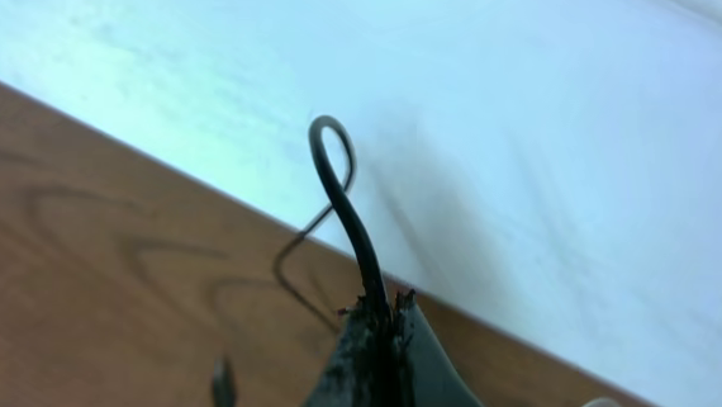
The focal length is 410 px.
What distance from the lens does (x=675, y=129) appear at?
10.24 inches

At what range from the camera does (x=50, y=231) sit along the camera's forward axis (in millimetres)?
395

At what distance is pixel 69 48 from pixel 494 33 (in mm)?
396

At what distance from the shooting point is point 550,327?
0.43m

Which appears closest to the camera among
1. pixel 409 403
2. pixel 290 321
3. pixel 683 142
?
pixel 409 403

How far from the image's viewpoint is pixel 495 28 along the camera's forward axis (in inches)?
10.15

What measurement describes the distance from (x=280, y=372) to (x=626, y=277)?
320 millimetres

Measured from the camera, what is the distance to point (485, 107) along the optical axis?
29.5cm

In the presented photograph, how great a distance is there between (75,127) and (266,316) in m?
0.31

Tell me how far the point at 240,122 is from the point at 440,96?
0.19m

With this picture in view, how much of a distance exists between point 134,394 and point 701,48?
465 millimetres

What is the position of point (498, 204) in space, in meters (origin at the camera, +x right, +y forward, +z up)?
(0.118, 0.348, -0.001)

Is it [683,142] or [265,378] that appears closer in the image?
[683,142]

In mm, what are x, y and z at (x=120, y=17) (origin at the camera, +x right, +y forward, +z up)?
(-206, 352, 160)

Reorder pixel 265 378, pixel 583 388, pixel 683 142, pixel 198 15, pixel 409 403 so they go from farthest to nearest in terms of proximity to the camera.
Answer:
1. pixel 583 388
2. pixel 265 378
3. pixel 198 15
4. pixel 683 142
5. pixel 409 403

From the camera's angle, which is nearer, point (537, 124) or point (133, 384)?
point (537, 124)

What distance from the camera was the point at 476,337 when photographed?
46.1 cm

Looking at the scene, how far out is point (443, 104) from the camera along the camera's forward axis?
30.4cm

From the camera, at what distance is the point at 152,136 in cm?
44.3

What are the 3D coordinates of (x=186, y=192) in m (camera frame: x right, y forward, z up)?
(-0.193, 0.461, 0.013)

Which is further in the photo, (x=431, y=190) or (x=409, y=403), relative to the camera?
(x=431, y=190)

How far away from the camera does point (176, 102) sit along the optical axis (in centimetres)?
39.6

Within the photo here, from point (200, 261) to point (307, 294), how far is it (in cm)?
11.2
